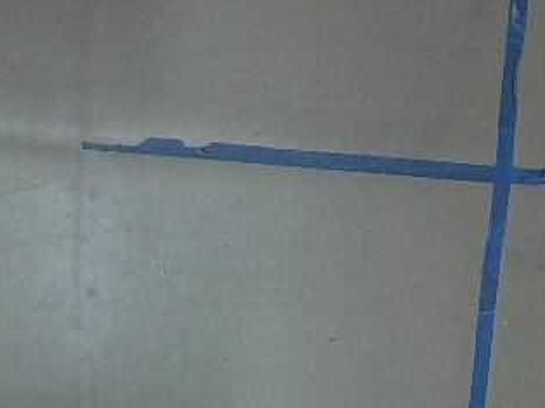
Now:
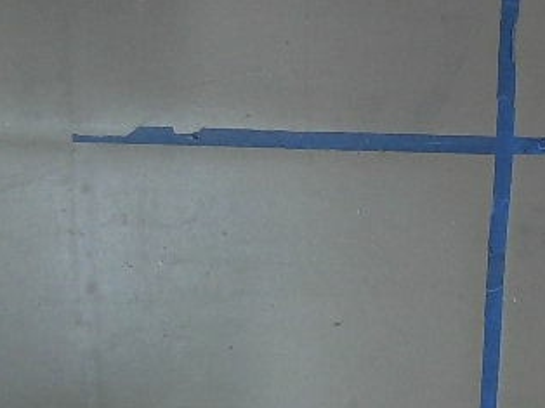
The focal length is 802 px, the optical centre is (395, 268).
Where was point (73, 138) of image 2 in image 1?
[83, 145]
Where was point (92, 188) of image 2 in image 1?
[98, 195]
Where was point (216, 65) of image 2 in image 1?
[229, 82]
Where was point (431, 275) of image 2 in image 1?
[426, 296]
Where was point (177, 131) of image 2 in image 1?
[187, 144]
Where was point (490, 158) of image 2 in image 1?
[488, 186]
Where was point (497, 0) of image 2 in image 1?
[503, 37]
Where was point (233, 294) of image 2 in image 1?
[231, 306]
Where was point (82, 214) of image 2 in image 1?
[86, 220]
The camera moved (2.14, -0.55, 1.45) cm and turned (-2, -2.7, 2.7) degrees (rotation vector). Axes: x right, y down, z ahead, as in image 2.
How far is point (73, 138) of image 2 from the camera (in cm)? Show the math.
Same point in image 1: (83, 145)
Lens distortion: small
With the camera's turn undone = (83, 145) rotated by (2, 2.7, -2.7) degrees = (118, 132)
Shift in x = 118 - 73 = 45 px
Pixels from centre = 118 - 395 = -277 px
Depth = (focal length * move right - pixels from centre * move ahead) / shift = (802 * 2.14 - (-277) * 1.45) / 45 = (1716.28 - (-401.65)) / 45 = 2117.93 / 45 = 47.1 cm
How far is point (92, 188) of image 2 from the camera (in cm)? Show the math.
Same point in image 1: (98, 195)
Lens distortion: small
With the camera's turn undone = (98, 195) rotated by (2, 2.7, -2.7) degrees = (136, 181)
Shift in x = 136 - 92 = 44 px
Pixels from centre = 136 - 395 = -259 px
Depth = (focal length * move right - pixels from centre * move ahead) / shift = (802 * 2.14 - (-259) * 1.45) / 44 = (1716.28 - (-375.55)) / 44 = 2091.83 / 44 = 47.5 cm
